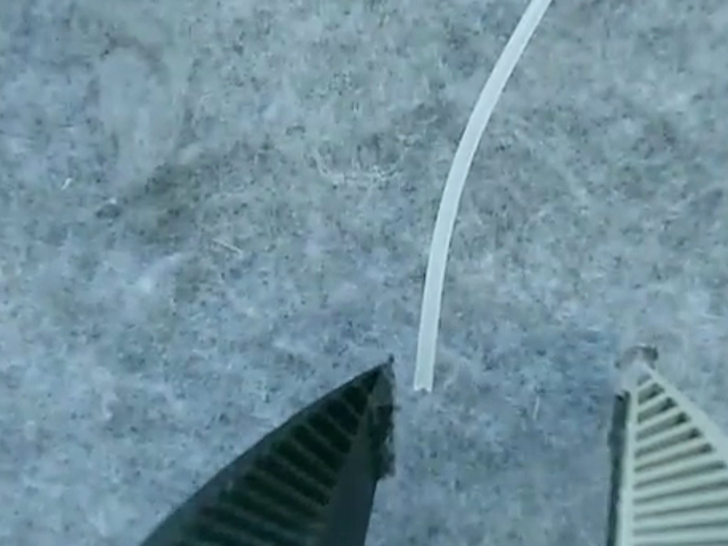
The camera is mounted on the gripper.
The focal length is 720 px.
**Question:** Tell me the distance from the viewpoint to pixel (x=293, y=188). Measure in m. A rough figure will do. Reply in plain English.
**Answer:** It's 0.17 metres away.

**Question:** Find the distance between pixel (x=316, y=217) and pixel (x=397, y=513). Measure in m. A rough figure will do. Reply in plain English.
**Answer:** Best guess: 0.07 metres.

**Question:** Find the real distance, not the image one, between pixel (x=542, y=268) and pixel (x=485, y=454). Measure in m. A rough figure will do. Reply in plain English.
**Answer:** Looks like 0.04 metres.

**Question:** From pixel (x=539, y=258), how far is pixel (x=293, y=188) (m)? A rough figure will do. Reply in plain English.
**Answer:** Estimated: 0.06 metres.

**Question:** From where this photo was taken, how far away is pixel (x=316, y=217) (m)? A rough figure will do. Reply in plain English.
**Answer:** 0.17 metres from the camera.

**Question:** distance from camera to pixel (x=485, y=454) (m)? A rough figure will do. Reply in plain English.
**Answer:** About 0.16 metres.

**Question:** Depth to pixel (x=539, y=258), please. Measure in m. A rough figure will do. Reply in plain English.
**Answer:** Approximately 0.16 metres.

